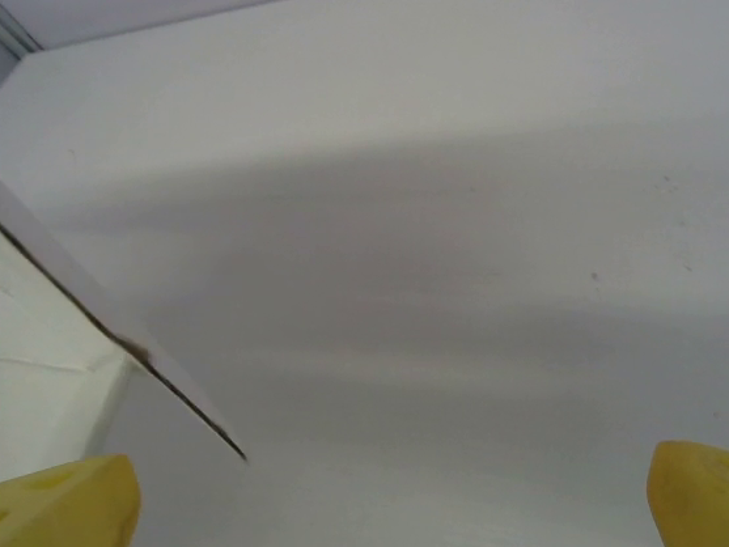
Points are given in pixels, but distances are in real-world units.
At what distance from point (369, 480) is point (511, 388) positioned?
0.08 meters

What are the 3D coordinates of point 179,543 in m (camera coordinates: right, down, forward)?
(-0.095, 0.140, 0.264)

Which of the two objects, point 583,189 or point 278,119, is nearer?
point 583,189

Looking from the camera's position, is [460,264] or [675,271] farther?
[460,264]

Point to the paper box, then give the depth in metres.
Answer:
(37, 342), 0.383 metres

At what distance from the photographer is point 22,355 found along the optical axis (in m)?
0.38

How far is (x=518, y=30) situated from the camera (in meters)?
0.38

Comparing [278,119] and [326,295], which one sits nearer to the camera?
[326,295]

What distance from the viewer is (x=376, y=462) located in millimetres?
252

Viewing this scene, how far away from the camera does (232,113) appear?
451mm

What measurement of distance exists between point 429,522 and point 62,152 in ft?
1.64

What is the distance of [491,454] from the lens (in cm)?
23.5

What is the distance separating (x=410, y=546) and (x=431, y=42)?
358mm

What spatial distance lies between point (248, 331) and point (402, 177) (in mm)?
142

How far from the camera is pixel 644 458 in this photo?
0.21 m

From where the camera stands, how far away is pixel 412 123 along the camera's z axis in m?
0.37

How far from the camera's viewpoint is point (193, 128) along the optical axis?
0.46 m

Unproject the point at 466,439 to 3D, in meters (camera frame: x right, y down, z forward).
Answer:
(0.049, 0.079, 0.242)
